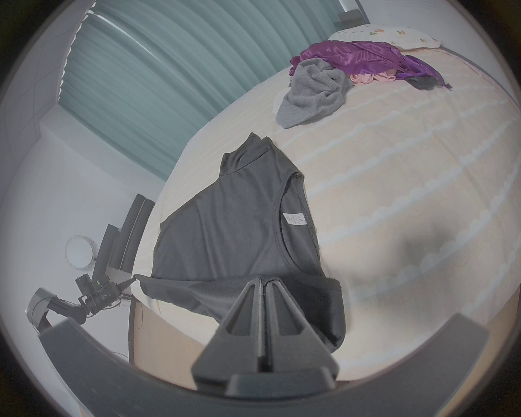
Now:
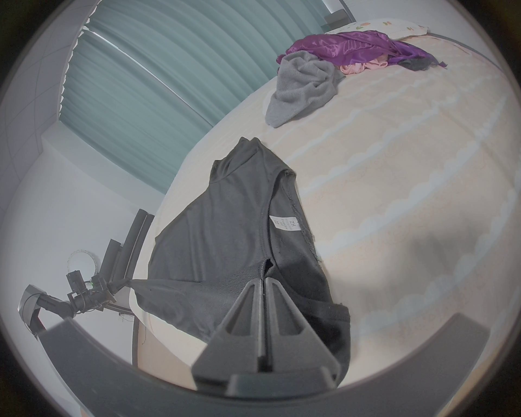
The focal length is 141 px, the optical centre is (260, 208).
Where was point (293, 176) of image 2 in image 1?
[302, 178]
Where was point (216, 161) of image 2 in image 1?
[225, 154]
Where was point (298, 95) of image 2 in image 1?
[310, 103]
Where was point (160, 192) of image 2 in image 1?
[158, 177]
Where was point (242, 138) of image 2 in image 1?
[252, 134]
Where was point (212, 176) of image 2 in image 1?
[223, 168]
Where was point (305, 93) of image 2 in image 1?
[317, 102]
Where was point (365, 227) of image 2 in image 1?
[356, 224]
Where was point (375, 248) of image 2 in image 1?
[362, 241]
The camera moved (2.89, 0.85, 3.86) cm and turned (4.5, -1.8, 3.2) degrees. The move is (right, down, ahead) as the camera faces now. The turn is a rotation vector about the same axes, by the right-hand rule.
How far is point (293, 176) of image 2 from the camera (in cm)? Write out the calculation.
In image 1: (302, 178)
Lens distortion: small
With the camera's turn undone = (302, 178) rotated by (-4.5, 1.8, -3.2) degrees = (305, 187)
Disparity in x = 305 − 293 = 12 px
Pixels from centre = 305 − 260 = 45 px
Depth = (focal length × move right − pixels from centre × move ahead) / disparity = (141 × 2.89 − 45 × 3.86) / 12 = (407.49 − 173.7) / 12 = 233.79 / 12 = 19.5 cm
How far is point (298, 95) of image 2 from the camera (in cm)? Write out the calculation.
In image 1: (310, 103)
Lens distortion: too large to triangulate
Depth ≈ 23.1 cm
